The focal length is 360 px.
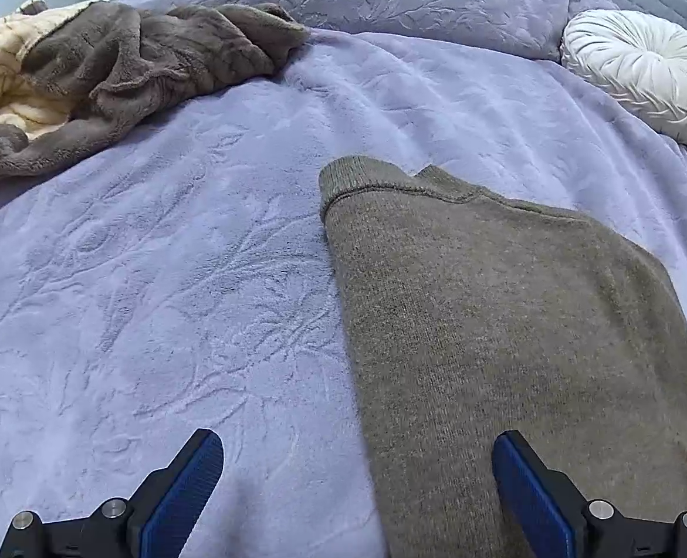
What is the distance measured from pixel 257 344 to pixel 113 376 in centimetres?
7.5

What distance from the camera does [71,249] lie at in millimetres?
183

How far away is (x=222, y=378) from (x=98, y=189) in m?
0.179

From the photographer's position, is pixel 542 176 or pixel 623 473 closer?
pixel 623 473

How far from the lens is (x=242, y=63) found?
0.296 metres

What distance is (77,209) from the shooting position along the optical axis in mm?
202

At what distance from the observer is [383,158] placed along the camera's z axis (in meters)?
0.240

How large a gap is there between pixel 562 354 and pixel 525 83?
16.25 inches

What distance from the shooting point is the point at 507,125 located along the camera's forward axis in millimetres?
300

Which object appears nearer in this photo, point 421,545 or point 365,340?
point 421,545

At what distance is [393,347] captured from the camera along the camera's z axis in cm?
13.5

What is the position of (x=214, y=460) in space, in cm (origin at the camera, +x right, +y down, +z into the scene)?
(-4.1, 5.5, 9.8)

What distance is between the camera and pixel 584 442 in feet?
0.375

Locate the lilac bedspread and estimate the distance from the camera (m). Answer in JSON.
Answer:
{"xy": [118, 314], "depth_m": 0.163}

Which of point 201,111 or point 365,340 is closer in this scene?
point 365,340

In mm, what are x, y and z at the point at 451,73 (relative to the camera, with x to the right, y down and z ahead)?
(119, -242, 357)

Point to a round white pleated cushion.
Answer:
(652, 73)

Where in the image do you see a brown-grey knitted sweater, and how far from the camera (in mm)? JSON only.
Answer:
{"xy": [499, 320], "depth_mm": 137}

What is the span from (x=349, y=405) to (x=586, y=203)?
248mm

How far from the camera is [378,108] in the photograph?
0.921ft
